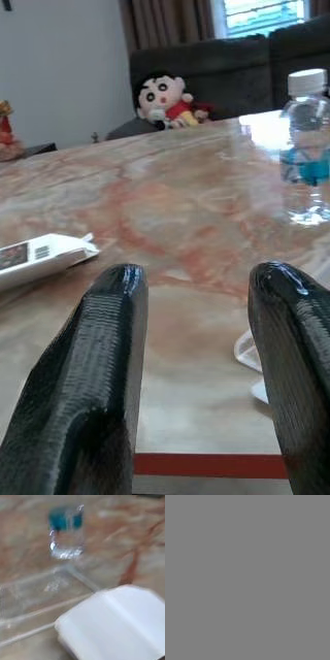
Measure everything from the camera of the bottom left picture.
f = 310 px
Input: So how far away from us is the spot at pixel (142, 621) in this picture? Use a full sentence.
Output: The range from the camera to the spot at pixel (142, 621) is 28.5 centimetres.
Input: From this vantage point, how far off is the spot at pixel (150, 509)? Use a full sentence.
Output: From the viewpoint of this photo, the spot at pixel (150, 509) is 66.8 centimetres away.
Input: Tell me how far into the scene the white packet seen at (125, 632) sits, measured from the camera. Use a full sentence.
Output: Along the camera's viewing axis, the white packet seen at (125, 632) is 27.3 centimetres out.
Input: What is the distance between the camera and the spot at pixel (115, 608)? Use a full sentence.
Output: In camera coordinates, the spot at pixel (115, 608) has a depth of 29.5 centimetres.
Input: How far do you reckon the white packet seen at (125, 632) is from the spot at pixel (56, 564)? Use a full sentence.
Output: The direct distance between the white packet seen at (125, 632) and the spot at pixel (56, 564) works out to 19.9 centimetres.
Input: how far away is the spot at pixel (150, 509) from the spot at pixel (142, 621)
Use a full sentence.
Output: The distance separating the spot at pixel (142, 621) and the spot at pixel (150, 509) is roughly 43.4 centimetres.
Input: Order the spot at pixel (41, 606) and the spot at pixel (111, 552) by distance to the camera: which is closest? Use a full sentence.
Output: Of the two, the spot at pixel (41, 606) and the spot at pixel (111, 552), the one nearest the camera is the spot at pixel (41, 606).
